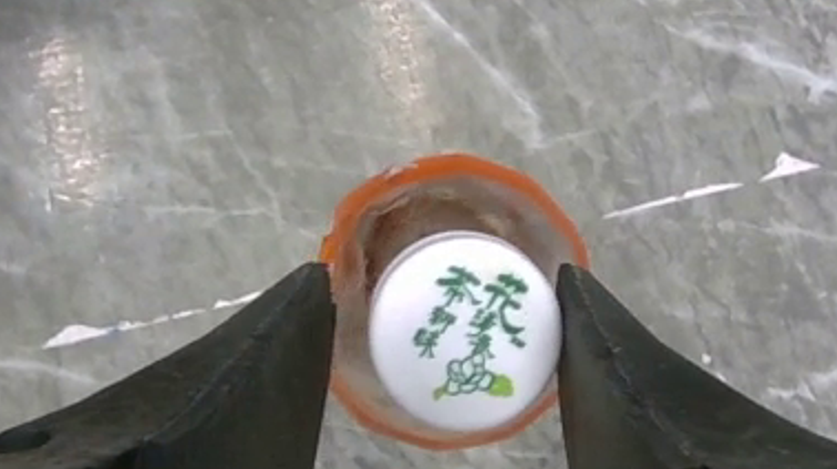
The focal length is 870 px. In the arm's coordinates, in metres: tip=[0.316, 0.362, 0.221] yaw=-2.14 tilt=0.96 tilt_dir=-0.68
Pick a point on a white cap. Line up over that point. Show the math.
White cap: at (466, 321)
Spot straight below the gripper: (439, 286)
Gap right in the image ≈ 0.003 m
Gap up in the image ≈ -0.004 m
Image right, in the arm's axes = (cos(yaw), sin(yaw)) = (cos(-2.14), sin(-2.14)) = (-0.539, -0.842)
Image up, in the arm's axes = (-sin(yaw), cos(yaw)) = (0.842, -0.539)
Move = gap right × image right + gap up × image up = 0.003 × (-0.539, -0.842) + (-0.004) × (0.842, -0.539) = (-0.005, 0.000) m
New position = tip + move = (0.316, 0.362) + (-0.005, 0.000) = (0.311, 0.362) m
Distance to move = √((-0.005)² + 0.000²) = 0.005 m
Lined up before moving (within 0.02 m)? 0.005 < 0.02, so yes
